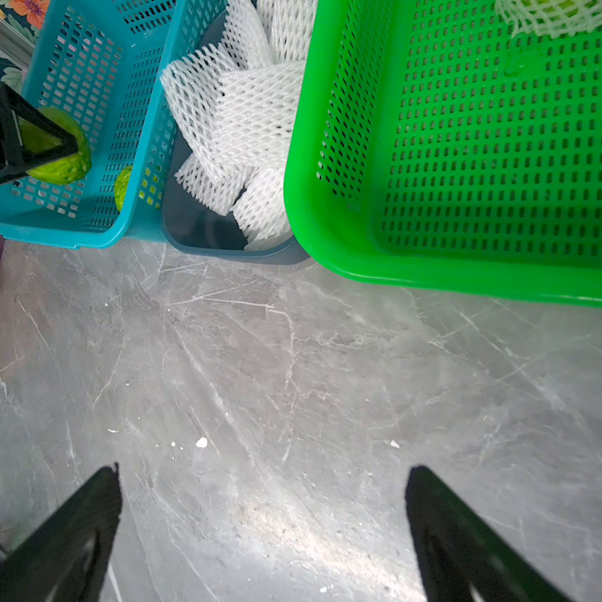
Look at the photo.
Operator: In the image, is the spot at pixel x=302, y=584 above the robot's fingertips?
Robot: No
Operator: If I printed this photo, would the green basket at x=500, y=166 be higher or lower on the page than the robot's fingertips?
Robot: Higher
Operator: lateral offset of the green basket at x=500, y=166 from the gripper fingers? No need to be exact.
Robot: Right 181 mm
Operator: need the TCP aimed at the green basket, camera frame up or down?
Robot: Up
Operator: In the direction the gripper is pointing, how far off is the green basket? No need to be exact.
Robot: About 202 mm
